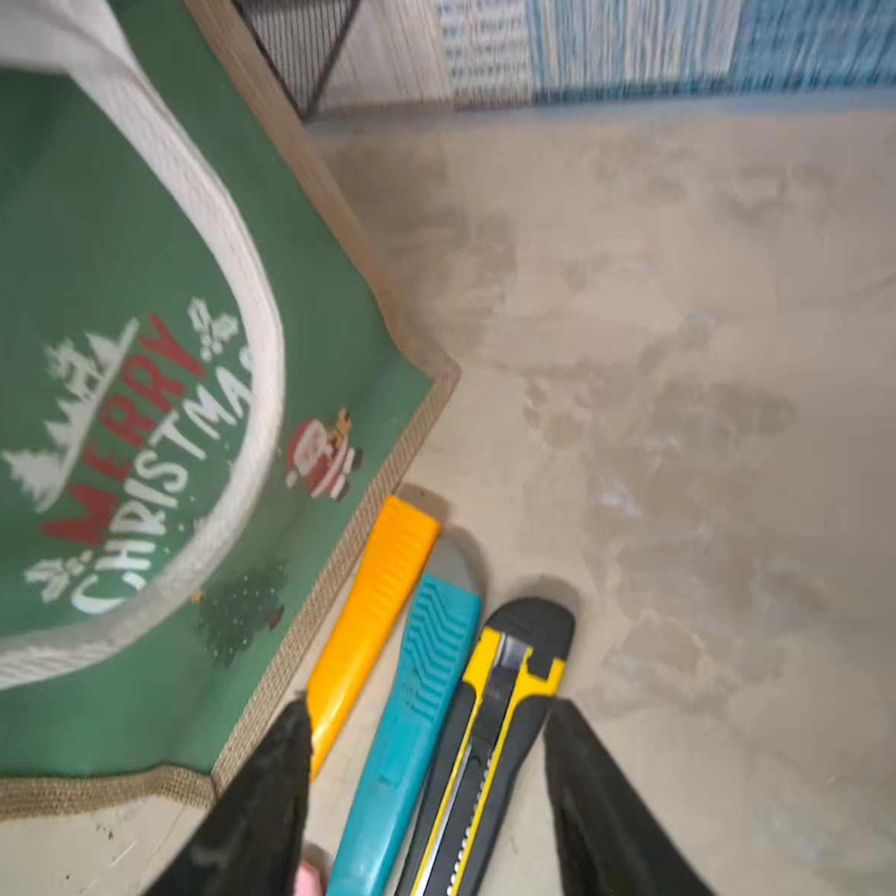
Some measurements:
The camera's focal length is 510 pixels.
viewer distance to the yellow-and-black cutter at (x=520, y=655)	22.4 centimetres
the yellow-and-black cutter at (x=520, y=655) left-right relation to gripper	right
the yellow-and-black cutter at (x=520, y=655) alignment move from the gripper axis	3.9 centimetres to the right / 8.8 centimetres down
